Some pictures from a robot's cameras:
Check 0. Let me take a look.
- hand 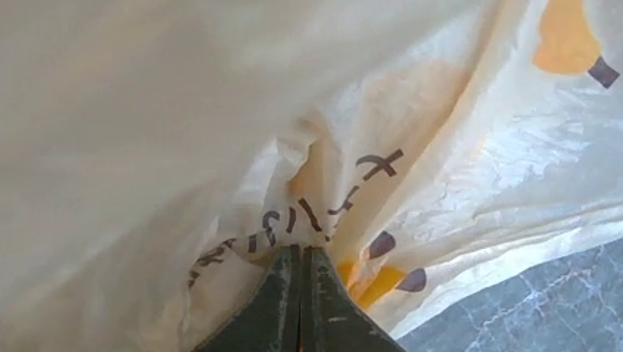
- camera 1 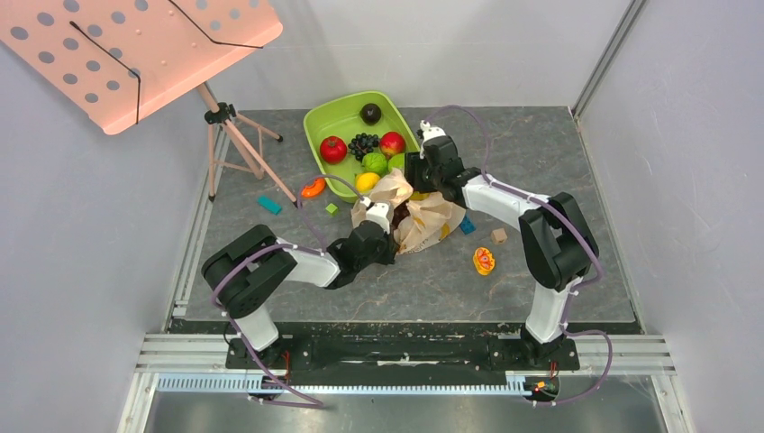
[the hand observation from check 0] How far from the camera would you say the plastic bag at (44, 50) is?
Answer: About 5.3 inches.
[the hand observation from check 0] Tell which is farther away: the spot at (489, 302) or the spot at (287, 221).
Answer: The spot at (489, 302).
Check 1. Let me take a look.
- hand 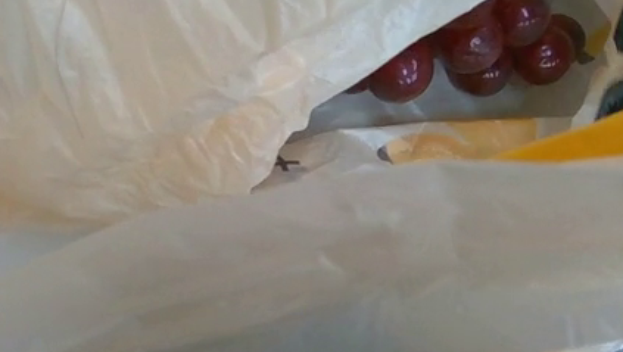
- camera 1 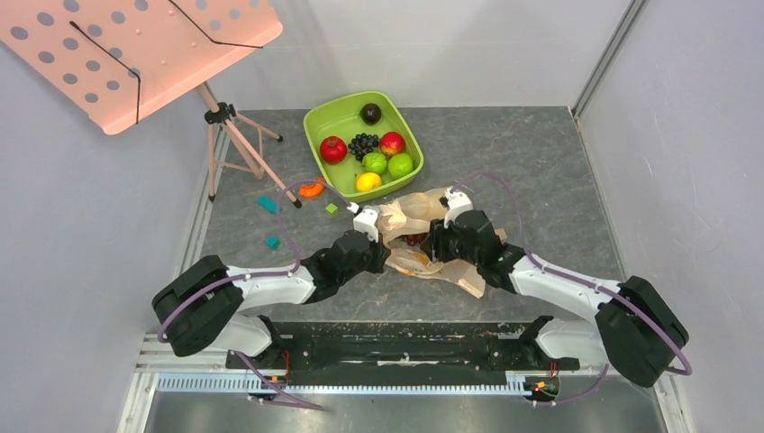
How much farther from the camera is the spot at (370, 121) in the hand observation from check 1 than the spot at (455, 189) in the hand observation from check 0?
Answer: 1.8 inches.
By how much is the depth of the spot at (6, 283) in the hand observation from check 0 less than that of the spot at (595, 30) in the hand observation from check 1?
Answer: 2.6 inches.
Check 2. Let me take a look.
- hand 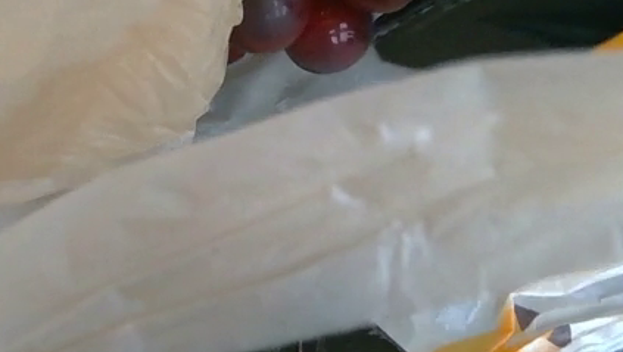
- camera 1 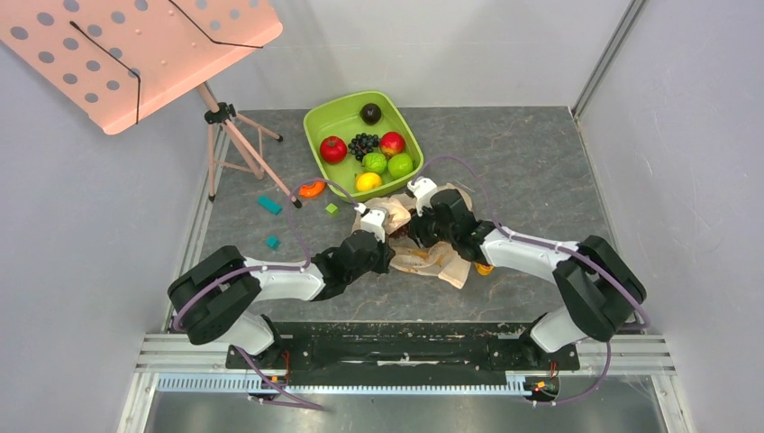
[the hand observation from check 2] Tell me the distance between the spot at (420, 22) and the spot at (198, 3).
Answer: About 1.9 inches.
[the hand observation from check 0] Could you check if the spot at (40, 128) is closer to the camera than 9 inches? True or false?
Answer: True.
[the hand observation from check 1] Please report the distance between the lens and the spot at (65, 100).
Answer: About 4.9 inches.
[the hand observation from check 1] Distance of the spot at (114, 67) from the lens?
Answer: About 4.9 inches.
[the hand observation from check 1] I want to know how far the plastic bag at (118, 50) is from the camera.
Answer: About 4.9 inches.
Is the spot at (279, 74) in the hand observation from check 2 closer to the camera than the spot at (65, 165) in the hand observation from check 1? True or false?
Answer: False.
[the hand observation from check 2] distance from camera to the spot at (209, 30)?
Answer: About 4.9 inches.
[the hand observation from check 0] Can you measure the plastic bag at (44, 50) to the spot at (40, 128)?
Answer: About 0.7 inches.
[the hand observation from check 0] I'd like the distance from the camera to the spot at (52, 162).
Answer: About 5.3 inches.
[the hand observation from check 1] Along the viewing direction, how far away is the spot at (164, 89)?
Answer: About 4.9 inches.
